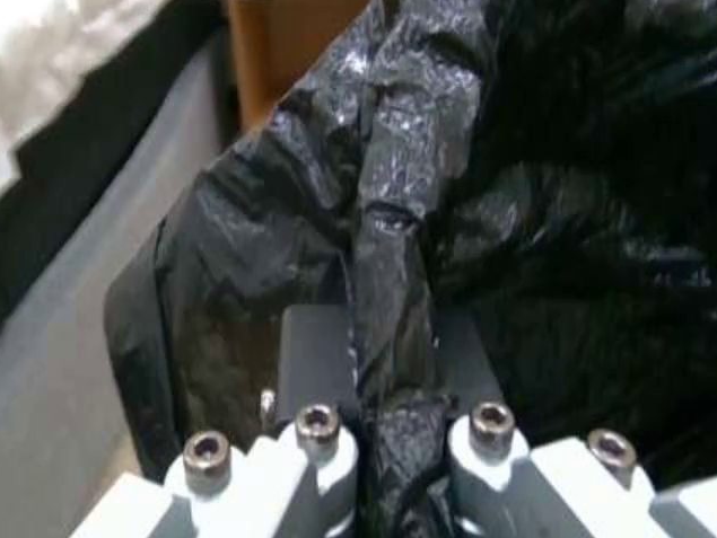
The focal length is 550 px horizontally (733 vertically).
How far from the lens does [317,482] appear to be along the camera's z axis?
0.091 meters

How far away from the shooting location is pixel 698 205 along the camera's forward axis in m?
0.190

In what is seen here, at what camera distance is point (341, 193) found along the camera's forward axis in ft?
0.434

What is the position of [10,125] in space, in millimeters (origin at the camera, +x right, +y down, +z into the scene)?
(-300, -93, 457)

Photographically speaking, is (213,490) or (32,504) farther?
(32,504)

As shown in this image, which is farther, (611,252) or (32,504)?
(32,504)

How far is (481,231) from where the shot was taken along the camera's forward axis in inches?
6.55

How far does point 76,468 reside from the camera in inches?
22.63

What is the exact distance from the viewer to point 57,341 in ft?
1.813

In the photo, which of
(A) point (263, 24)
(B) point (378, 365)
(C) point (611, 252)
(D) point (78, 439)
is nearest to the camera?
(B) point (378, 365)

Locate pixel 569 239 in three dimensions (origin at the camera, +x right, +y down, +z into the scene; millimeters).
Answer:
(67, -7, 180)

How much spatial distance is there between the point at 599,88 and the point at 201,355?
0.129 metres

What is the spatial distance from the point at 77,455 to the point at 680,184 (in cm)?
59.5

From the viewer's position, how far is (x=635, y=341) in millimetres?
199

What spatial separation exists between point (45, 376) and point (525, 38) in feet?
1.775

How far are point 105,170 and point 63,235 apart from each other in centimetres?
12.3

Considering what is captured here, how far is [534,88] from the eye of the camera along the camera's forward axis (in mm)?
159

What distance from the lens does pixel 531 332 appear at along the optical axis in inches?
7.52

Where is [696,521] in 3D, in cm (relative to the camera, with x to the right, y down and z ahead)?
(4.6, 2.6, 7.7)

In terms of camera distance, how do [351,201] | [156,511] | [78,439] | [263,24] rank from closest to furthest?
[156,511] < [351,201] < [78,439] < [263,24]

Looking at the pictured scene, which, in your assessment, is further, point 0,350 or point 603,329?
point 0,350

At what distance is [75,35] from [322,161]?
53.6 cm

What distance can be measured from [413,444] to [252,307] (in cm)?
6.1
